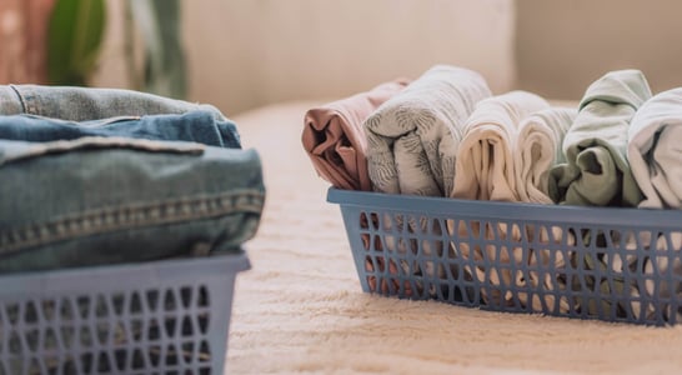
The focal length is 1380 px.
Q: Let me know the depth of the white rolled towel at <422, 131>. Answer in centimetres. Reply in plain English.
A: Somewhere near 140 cm.
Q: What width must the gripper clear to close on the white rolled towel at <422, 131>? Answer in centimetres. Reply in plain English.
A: Looks like 9 cm.
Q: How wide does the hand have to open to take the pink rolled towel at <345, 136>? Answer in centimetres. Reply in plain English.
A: Looks like 7 cm.
